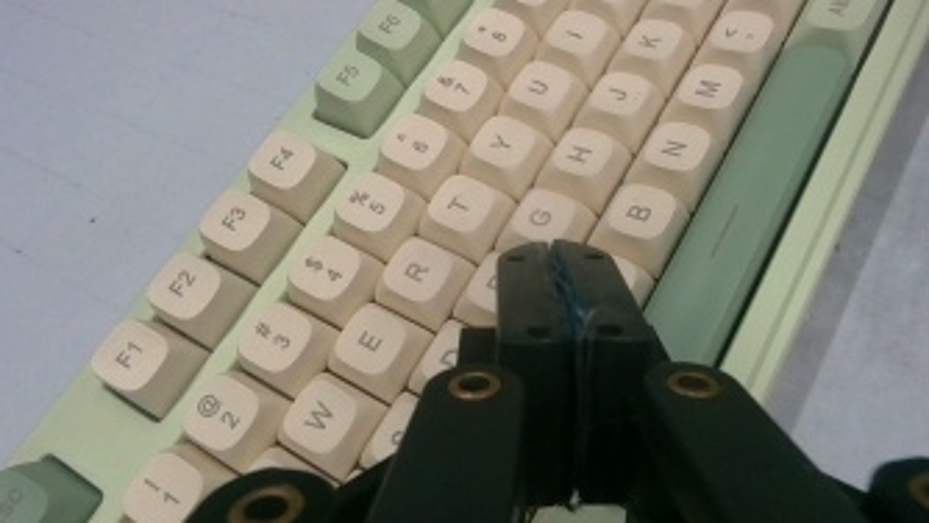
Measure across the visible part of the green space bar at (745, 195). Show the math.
Actual span ≈ 1.7 cm
Edge pixels: (717, 181), (786, 216)
Span in pixels = √((786 - 717)² + (216 - 181)²) = 77 px
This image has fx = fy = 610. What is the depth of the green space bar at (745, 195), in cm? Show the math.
Depth = focal length · actual span / span in pixels = 610 · 1.7 / 77 = 13.5 cm
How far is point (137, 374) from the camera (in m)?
0.131
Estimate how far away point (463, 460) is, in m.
0.065
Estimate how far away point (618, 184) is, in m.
0.142
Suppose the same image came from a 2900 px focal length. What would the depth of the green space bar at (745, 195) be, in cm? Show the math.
Depth = focal length · actual span / span in pixels = 2900 · 1.7 / 77 = 64.0 cm
